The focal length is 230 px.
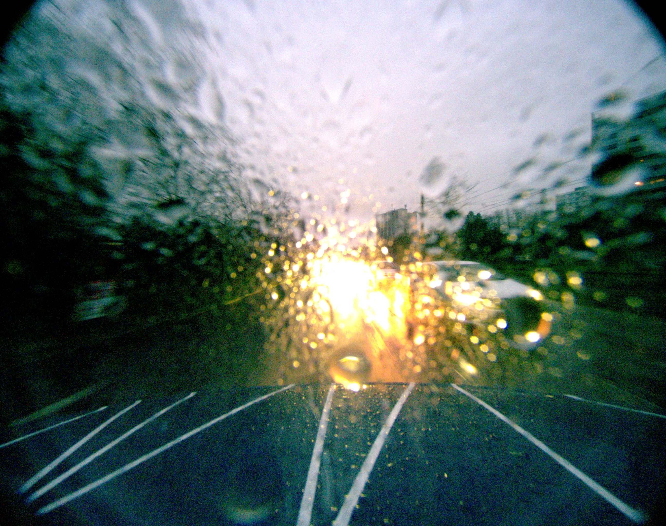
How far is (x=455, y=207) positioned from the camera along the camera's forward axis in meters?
17.0

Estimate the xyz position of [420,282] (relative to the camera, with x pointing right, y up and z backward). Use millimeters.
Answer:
(2497, -492, -6756)

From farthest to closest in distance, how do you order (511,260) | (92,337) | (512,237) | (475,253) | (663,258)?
(475,253), (512,237), (511,260), (663,258), (92,337)

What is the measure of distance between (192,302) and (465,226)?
3999cm

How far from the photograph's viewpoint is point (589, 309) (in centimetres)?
692

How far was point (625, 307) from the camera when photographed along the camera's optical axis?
6.89 meters

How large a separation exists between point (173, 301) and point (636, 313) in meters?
15.2

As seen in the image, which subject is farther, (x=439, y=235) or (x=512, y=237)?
(x=512, y=237)

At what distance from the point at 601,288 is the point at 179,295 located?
20.6 meters

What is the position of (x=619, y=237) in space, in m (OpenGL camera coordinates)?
(44.22, 4.33, -36.21)

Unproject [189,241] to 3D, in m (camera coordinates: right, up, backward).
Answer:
(-11.28, 1.90, -18.20)

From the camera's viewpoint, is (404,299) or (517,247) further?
(517,247)

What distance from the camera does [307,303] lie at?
32.0 ft

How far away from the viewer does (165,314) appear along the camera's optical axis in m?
7.70

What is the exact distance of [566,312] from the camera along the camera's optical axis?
7.27 metres

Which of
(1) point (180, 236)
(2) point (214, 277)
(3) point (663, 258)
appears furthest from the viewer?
(3) point (663, 258)

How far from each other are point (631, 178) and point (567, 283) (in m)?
78.4

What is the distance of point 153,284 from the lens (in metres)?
11.2

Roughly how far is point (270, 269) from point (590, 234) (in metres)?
44.0

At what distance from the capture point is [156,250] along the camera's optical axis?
1350cm

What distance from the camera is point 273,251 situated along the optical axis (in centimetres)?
4115

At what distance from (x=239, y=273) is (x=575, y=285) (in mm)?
23758

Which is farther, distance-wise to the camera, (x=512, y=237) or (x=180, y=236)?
(x=512, y=237)
